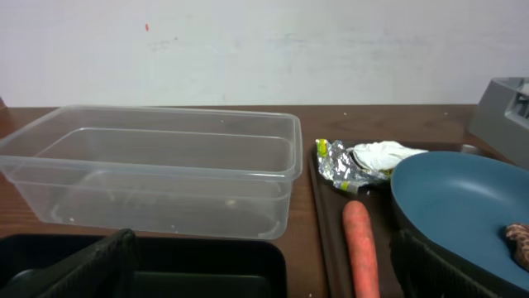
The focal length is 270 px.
Check whether the carrot at (357, 222) lies right of the TCP. (Y/N)
Y
How far should the end effector advance along its axis to be level with the carrot at (357, 222)? Tell me briefly.
150 mm or so.
